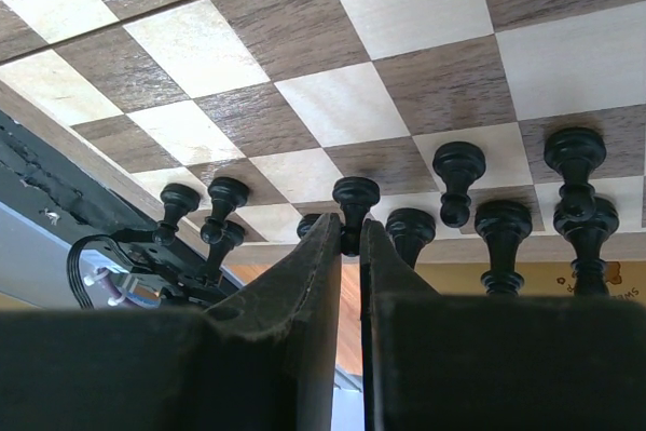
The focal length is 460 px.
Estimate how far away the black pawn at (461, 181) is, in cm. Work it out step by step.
Real span ≈ 2.3 cm
Edges: (455, 141), (467, 219)
Span in pixels = √((467 - 455)² + (219 - 141)²) = 79 px
Depth = focal length × real span / span in pixels = 460 × 2.3 / 79 = 13.4 cm
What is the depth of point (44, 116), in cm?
16.5
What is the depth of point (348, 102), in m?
0.130
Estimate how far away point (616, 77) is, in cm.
10.7
